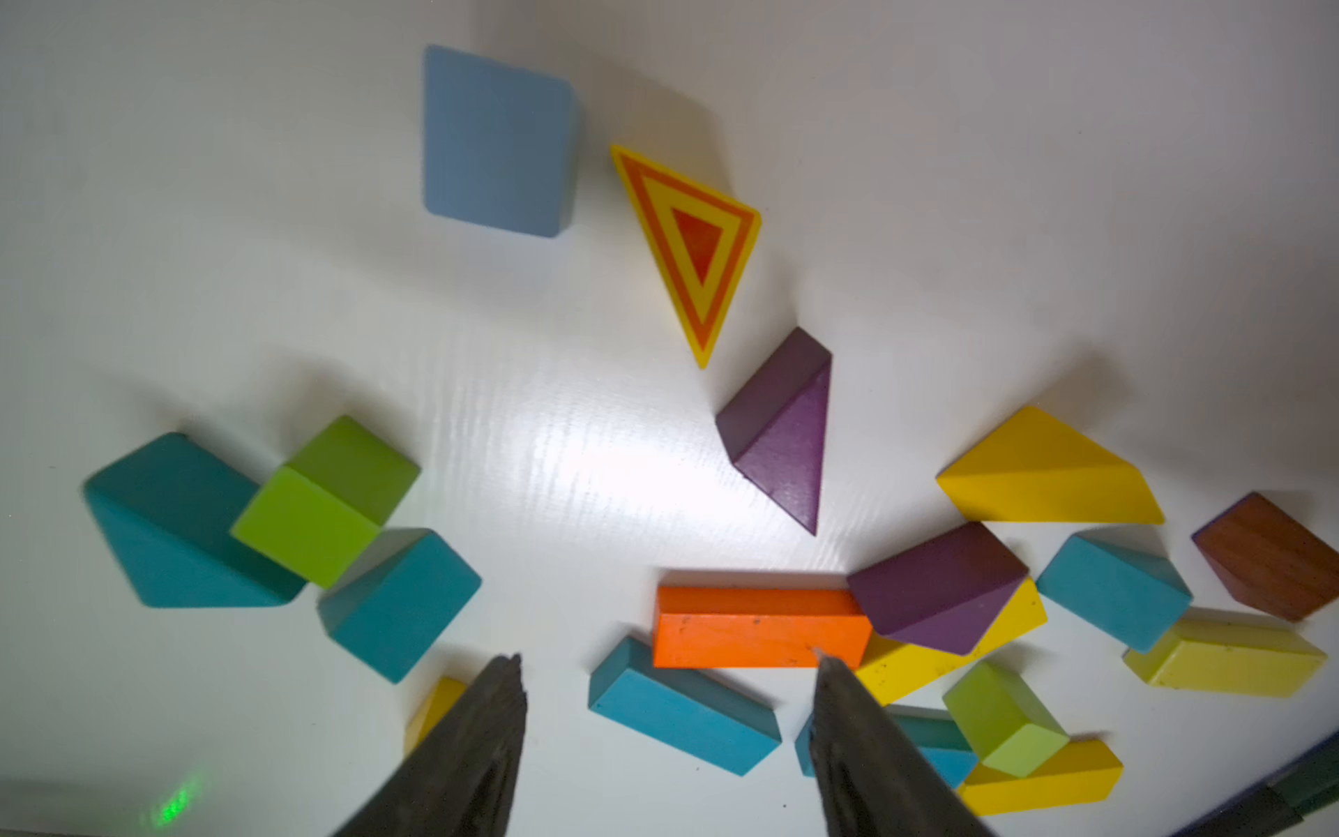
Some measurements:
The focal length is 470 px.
Side to side, the width of the pale blue block near <501, 141> is about 3.2 centimetres.
The actual distance between the yellow wedge near <689, 246> and the orange bar near <762, 628> is close to 14.2 centimetres.
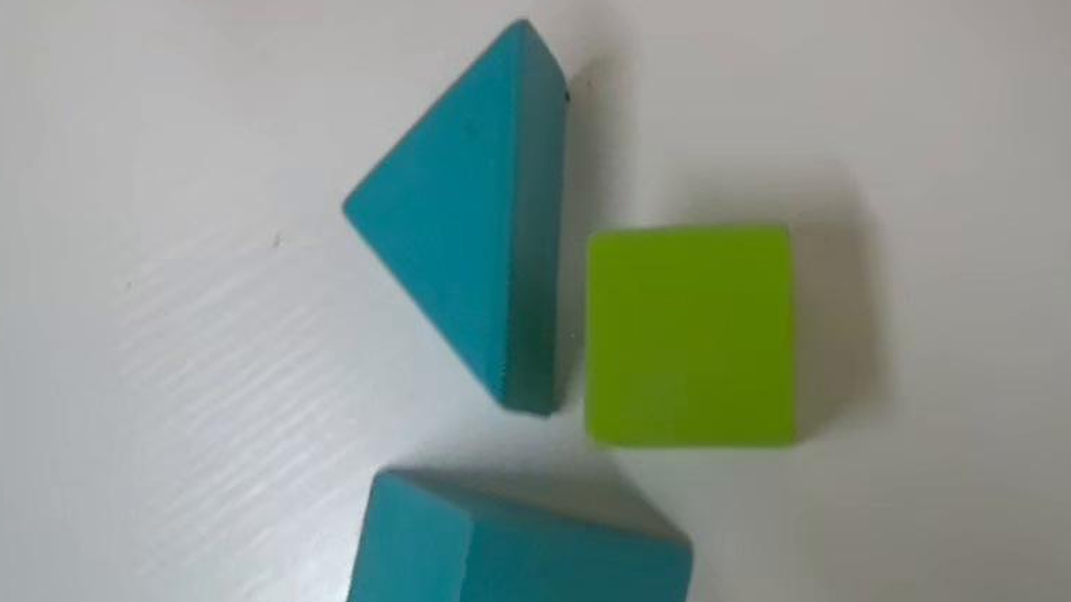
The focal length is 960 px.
Side to side, the width of the green cube near <688, 332> is about 2.9 centimetres.
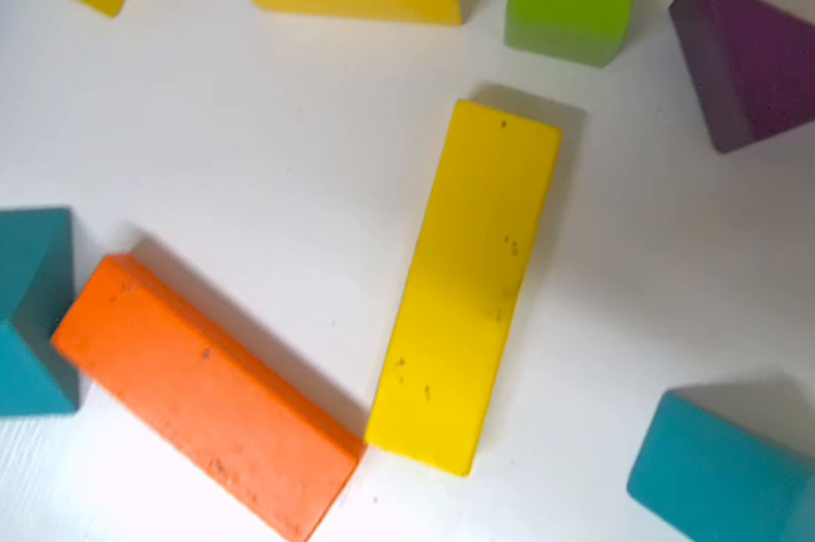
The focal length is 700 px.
Side to side, the width of the orange bar near <206, 394> is about 3.2 centimetres.
